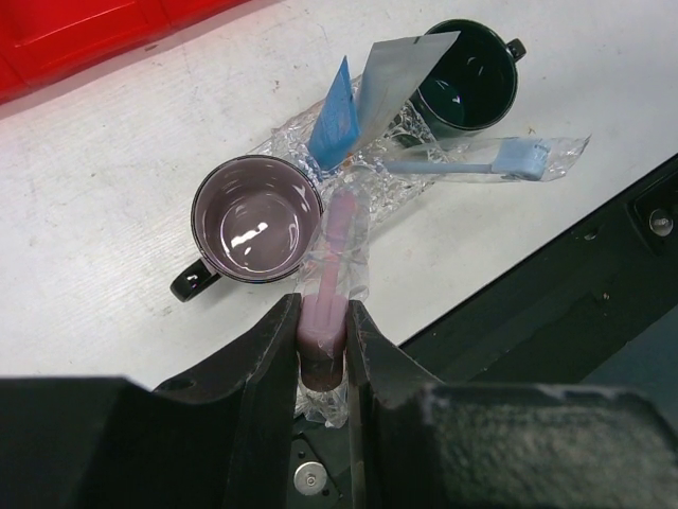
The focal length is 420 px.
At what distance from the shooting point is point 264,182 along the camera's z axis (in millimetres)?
330

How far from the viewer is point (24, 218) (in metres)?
0.339

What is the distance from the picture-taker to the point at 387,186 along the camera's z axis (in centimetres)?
31.9

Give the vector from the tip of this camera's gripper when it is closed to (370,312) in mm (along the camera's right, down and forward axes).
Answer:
(36, 32, 238)

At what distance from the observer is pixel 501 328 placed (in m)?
0.410

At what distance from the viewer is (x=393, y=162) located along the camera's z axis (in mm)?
311

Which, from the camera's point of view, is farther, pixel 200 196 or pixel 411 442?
pixel 200 196

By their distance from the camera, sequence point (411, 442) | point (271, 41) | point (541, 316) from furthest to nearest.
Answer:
point (541, 316) → point (271, 41) → point (411, 442)

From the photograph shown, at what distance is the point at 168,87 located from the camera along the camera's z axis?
36.5 centimetres

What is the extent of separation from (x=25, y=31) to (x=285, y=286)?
30.0 centimetres

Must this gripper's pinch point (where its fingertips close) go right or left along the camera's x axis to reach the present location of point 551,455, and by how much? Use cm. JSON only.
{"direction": "right", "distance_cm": 2.1}

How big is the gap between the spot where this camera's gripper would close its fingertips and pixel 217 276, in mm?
191

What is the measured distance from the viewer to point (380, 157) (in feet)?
1.028

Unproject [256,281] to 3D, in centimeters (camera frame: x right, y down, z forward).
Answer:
(-5.4, 1.5, 28.0)

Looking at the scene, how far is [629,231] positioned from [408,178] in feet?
0.970

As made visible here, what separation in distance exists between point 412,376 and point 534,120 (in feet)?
1.426

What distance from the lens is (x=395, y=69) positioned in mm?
240

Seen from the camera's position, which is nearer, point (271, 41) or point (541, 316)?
point (271, 41)

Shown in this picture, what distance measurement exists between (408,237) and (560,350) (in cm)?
19.7

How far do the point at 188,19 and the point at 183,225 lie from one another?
0.173 metres

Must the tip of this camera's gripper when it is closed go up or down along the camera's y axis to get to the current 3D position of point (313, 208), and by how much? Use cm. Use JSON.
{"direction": "up", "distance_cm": 5.4}

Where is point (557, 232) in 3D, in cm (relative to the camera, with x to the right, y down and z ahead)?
(22.8, -2.7, 42.8)

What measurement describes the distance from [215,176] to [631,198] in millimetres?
435

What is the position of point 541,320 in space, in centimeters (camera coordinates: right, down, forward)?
(20.7, 6.2, 41.8)

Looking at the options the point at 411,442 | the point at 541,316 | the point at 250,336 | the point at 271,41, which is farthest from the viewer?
the point at 541,316

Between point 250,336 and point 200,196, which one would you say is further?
point 200,196

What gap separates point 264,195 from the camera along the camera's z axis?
1.170 feet
